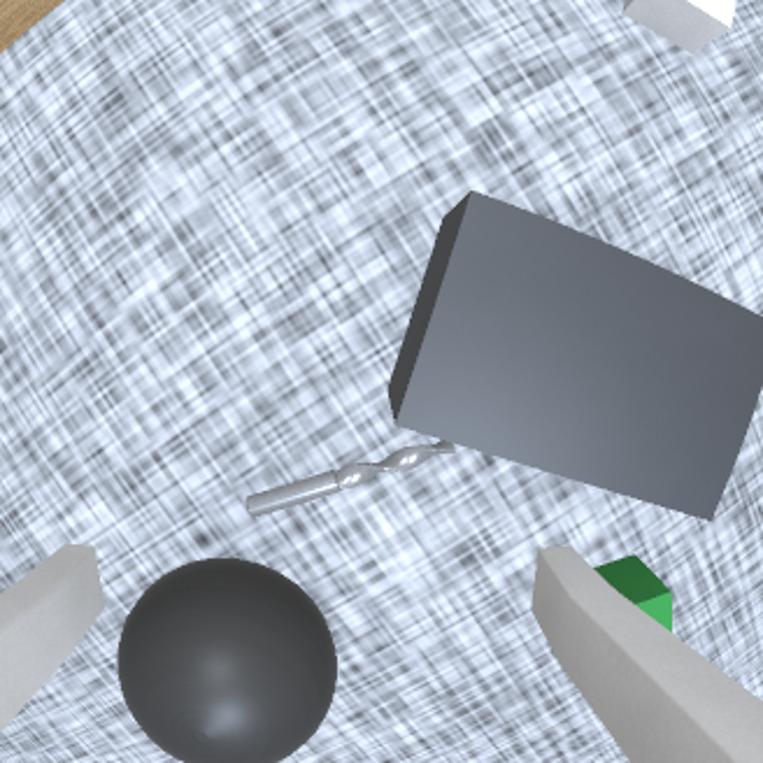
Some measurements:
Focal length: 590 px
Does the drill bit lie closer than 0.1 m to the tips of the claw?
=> yes
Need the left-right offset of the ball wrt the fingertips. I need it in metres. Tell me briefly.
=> About 0.022 m to the left, I think.
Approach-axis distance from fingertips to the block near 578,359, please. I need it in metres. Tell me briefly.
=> Estimated 0.012 m.
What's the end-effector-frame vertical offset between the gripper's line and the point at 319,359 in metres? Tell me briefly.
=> Estimate: 0.043 m up.
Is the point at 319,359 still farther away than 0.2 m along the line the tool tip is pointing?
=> no
